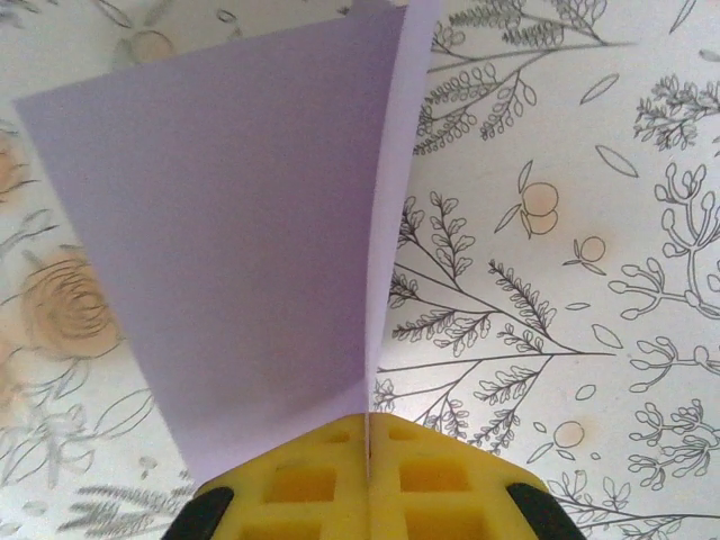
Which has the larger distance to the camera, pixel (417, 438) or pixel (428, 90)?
pixel (428, 90)

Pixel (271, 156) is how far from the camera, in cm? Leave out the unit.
10.3

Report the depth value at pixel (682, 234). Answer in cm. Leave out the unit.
11.7

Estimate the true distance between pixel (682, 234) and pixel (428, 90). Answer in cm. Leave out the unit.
7.9

